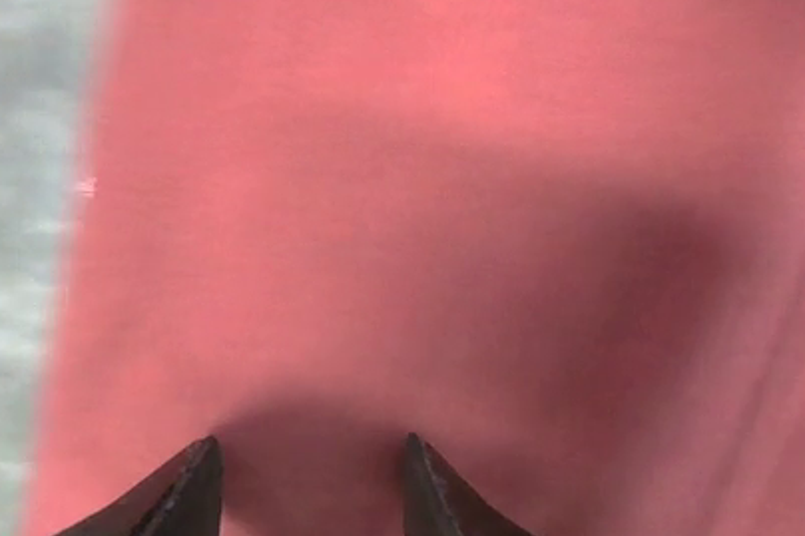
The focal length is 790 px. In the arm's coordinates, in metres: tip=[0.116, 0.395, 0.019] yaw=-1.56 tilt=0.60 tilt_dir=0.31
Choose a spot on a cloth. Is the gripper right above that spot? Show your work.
Cloth: at (566, 184)
Spot straight below the gripper: (315, 450)
Gap right in the image ~ 0.044 m
Gap up in the image ~ 0.053 m
Image right, in the arm's axes = (cos(yaw), sin(yaw)) = (cos(-1.56), sin(-1.56)) = (0.011, -1.000)
Image up, in the arm's axes = (-sin(yaw), cos(yaw)) = (1.000, 0.011)
Move = gap right * image right + gap up * image up = 0.044 * (0.011, -1.000) + 0.053 * (1.000, 0.011) = (0.053, -0.043) m
Target = tip + move = (0.116, 0.395) + (0.053, -0.043) = (0.169, 0.352) m
Distance to move = sqrt(0.053**2 + (-0.043)**2) = 0.068 m
Lined up (within 0.02 m)? 0.068 >= 0.02, so no
